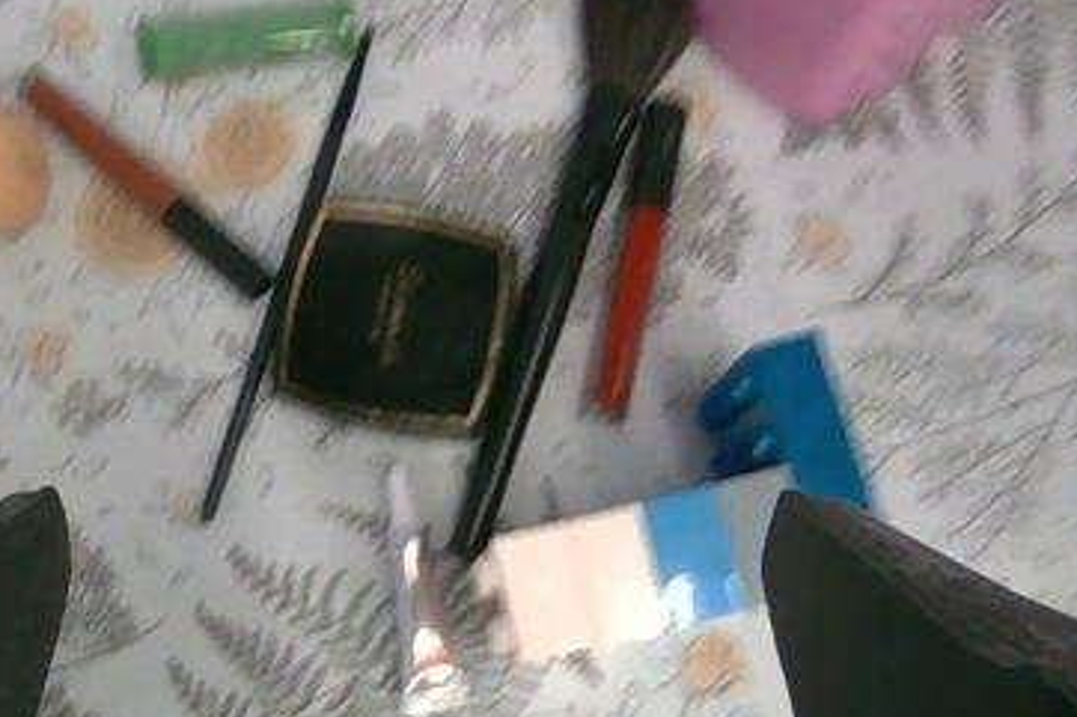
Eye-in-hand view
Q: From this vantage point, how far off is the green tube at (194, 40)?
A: ~399 millimetres
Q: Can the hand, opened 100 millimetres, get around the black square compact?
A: Yep
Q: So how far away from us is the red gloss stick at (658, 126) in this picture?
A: ~395 millimetres
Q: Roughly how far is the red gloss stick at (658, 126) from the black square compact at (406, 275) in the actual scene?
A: ~92 millimetres
